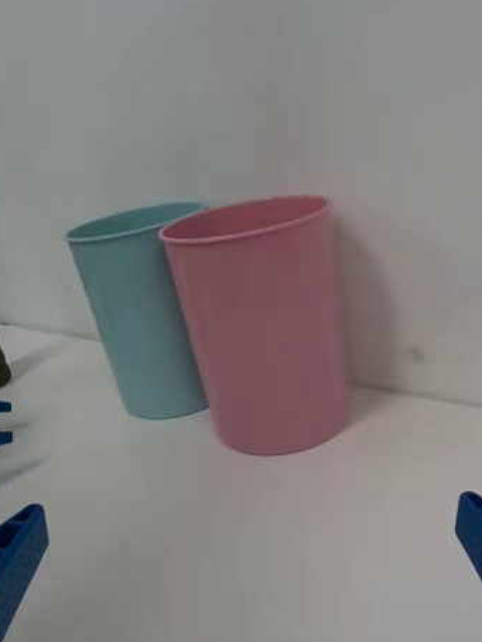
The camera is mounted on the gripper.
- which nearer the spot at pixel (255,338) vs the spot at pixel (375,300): the spot at pixel (255,338)
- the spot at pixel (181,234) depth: 577 mm
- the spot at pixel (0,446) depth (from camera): 627 mm
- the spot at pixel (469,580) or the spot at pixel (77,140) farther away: the spot at pixel (77,140)
